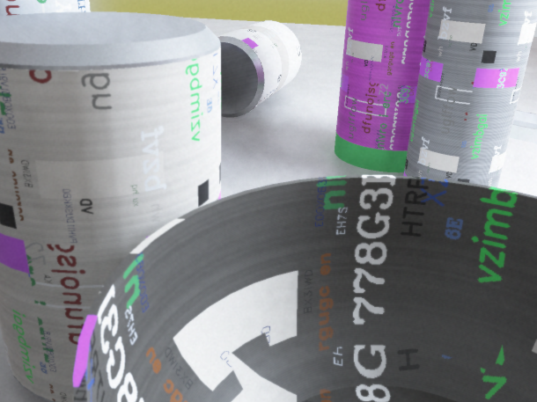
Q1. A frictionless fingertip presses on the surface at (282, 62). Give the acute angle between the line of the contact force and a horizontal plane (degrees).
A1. 12

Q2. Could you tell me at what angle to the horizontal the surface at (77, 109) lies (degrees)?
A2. 90

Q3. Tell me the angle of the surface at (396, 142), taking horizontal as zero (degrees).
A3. 90

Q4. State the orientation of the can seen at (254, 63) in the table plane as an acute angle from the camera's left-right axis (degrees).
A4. 72

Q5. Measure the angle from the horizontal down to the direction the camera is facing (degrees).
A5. 25

